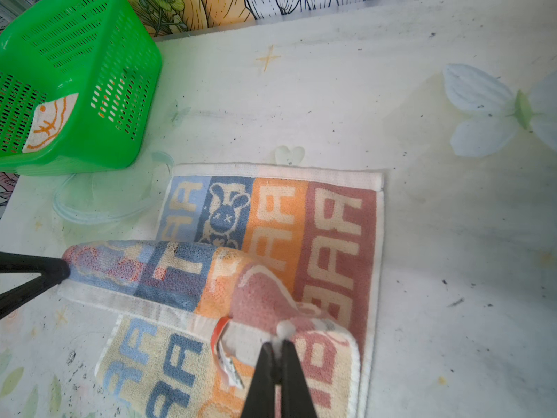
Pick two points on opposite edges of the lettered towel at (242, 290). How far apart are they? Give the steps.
Physical span ≈ 26.6 cm
Edges: (59, 290), (377, 291)
Span in the image = √((377 − 59)² + (291 − 290)²) = 318 px
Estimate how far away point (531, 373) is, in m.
0.143
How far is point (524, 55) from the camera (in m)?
0.184
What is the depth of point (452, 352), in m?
0.160
